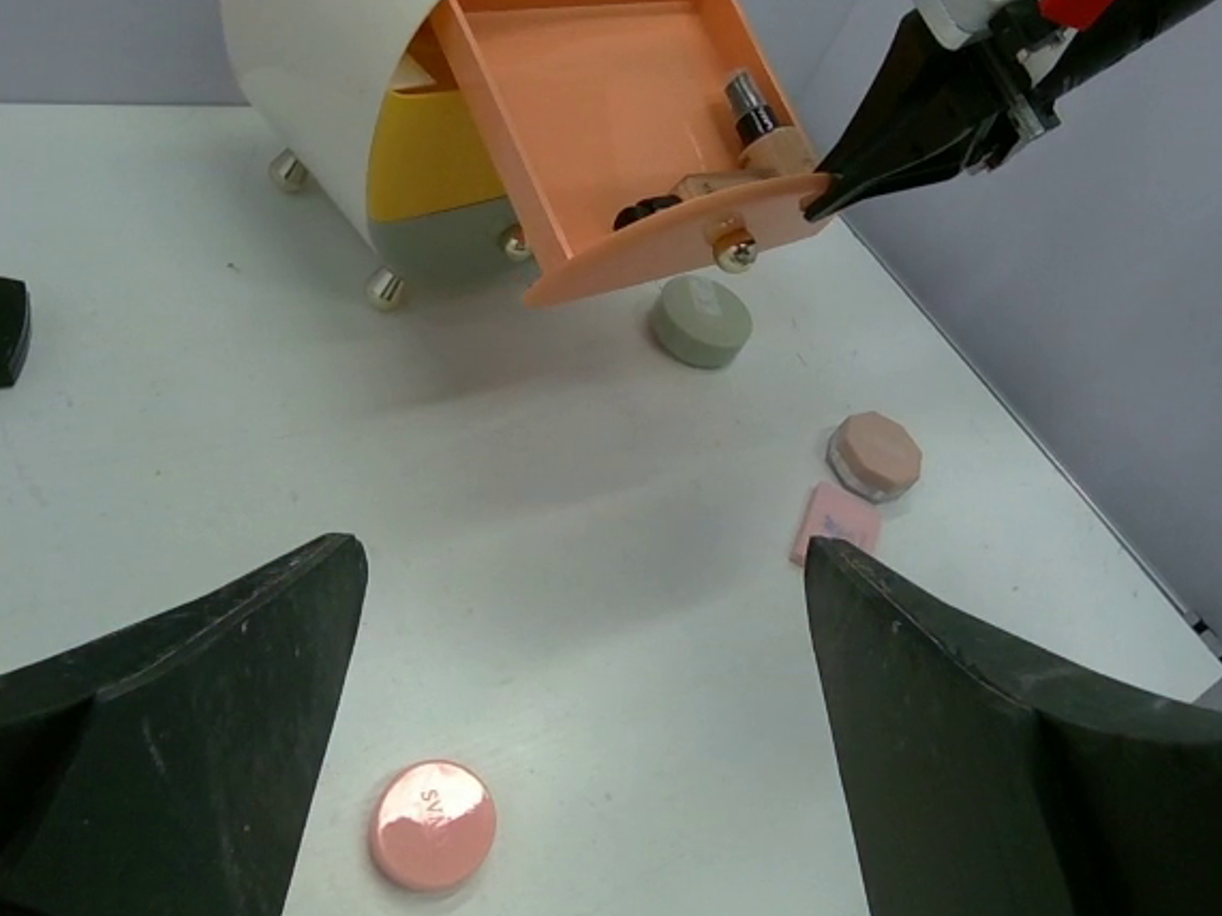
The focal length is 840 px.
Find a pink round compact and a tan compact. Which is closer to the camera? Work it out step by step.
Pink round compact: at (431, 825), depth ≈ 37.5 cm
Tan compact: at (878, 454), depth ≈ 61.2 cm
Comparison: 37.5 < 61.2
Closer: pink round compact
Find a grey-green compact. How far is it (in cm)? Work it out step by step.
Location: (703, 324)
Endpoints: (654, 300), (742, 344)
Apparent span = √((742 - 654)² + (344 - 300)²) = 98 px
Physical span ≈ 7.4 cm
Depth = focal length · physical span / apparent span = 840 · 7.4 / 98 = 63.4 cm
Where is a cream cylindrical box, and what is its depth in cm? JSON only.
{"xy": [330, 48], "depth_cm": 41.3}
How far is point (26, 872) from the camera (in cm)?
6.7
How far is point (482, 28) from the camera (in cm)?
42.3
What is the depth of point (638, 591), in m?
0.505
